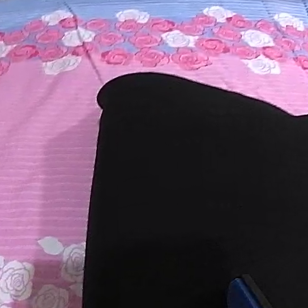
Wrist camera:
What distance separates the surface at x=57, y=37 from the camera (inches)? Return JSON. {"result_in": 14.2}
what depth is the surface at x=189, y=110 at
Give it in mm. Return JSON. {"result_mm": 199}
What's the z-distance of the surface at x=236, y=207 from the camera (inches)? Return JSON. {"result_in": 6.4}
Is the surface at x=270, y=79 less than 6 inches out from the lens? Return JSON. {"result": false}
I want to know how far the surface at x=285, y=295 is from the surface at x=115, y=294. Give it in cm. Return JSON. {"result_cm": 7.4}
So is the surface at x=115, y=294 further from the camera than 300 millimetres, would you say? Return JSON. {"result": false}
